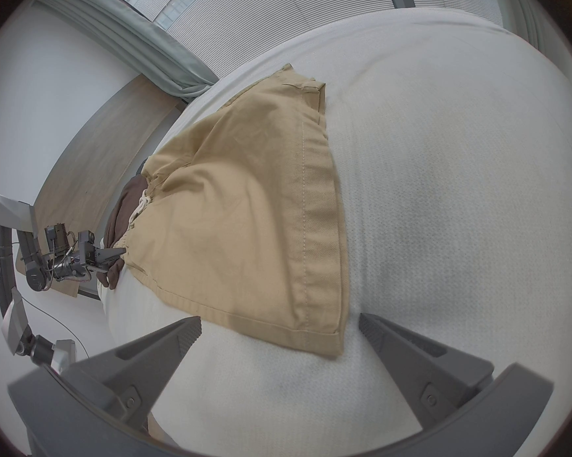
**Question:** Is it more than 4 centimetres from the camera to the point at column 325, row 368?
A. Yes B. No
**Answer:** A

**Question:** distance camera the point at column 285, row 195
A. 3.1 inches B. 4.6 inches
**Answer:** B

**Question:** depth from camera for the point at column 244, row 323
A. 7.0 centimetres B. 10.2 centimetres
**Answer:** B

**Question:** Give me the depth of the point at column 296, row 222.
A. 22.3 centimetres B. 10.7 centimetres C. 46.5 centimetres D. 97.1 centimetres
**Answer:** B

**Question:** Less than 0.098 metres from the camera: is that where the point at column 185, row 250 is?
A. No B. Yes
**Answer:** A

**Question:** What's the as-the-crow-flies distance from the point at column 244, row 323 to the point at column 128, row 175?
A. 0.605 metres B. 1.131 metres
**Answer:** B

